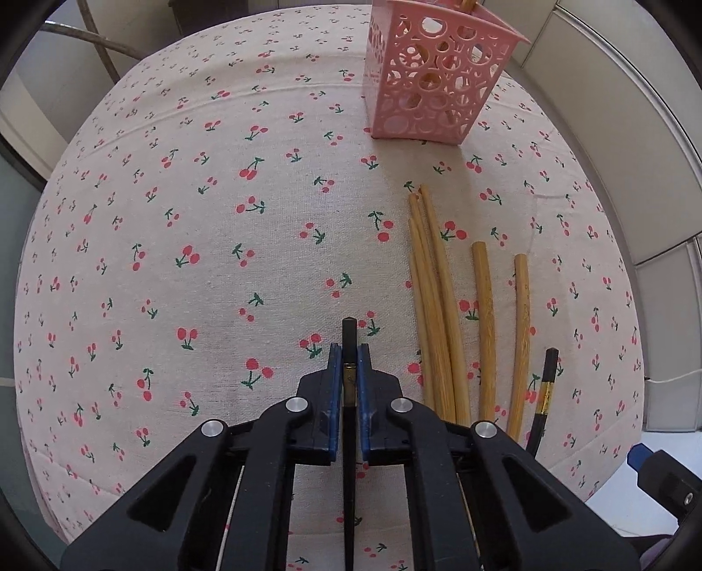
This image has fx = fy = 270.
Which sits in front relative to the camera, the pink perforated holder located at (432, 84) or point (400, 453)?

Point (400, 453)

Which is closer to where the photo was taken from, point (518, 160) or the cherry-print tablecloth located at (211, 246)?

The cherry-print tablecloth located at (211, 246)

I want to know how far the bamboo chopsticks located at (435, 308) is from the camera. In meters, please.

0.130 m

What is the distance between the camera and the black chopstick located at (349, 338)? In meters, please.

0.124 m

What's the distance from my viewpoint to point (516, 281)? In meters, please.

0.141 m

